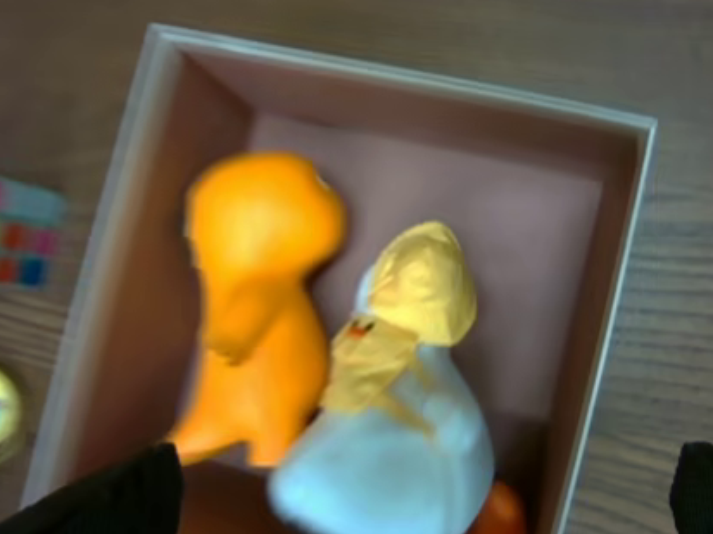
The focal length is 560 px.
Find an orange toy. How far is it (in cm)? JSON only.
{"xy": [268, 216], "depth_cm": 23.9}
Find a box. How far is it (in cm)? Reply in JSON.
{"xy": [504, 161], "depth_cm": 28.0}
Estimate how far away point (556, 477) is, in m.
0.206
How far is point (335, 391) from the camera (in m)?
0.223
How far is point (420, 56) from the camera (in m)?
0.295
